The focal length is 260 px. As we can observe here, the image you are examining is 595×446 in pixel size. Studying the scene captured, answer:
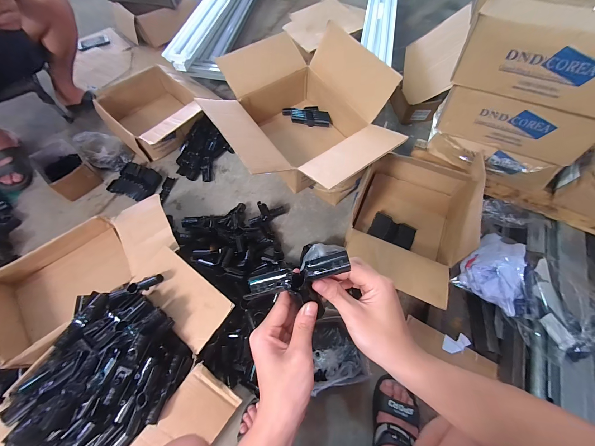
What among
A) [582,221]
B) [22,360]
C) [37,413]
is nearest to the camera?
[37,413]

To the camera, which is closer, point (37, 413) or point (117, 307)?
point (37, 413)

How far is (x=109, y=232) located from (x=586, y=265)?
1.415 meters

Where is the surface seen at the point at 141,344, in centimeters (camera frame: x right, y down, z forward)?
(-32.3, 25.1, 53.6)

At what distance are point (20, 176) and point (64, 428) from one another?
0.961 m

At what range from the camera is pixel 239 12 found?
1.333 m

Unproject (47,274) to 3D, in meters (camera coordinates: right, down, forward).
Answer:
(-0.732, 0.152, 0.758)

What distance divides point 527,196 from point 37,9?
160.0cm

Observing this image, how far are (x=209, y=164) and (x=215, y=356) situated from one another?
67.5 cm

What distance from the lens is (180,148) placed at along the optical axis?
1.033 metres

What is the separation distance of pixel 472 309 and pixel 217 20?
59.06 inches

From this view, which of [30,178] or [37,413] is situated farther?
[30,178]

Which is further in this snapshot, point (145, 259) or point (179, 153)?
point (179, 153)

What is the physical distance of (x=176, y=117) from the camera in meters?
0.931

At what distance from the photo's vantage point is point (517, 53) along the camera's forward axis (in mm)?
490

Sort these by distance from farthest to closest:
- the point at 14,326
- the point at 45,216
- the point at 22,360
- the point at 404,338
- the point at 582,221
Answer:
the point at 45,216 → the point at 582,221 → the point at 14,326 → the point at 22,360 → the point at 404,338

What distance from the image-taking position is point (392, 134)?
2.183ft

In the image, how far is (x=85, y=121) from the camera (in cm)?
113.3

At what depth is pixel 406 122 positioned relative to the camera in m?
1.085

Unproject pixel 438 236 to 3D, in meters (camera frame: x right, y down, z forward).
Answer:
(0.437, 0.043, 0.802)

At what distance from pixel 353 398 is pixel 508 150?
2.460ft

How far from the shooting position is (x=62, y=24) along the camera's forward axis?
87.1 cm

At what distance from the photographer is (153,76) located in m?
1.092
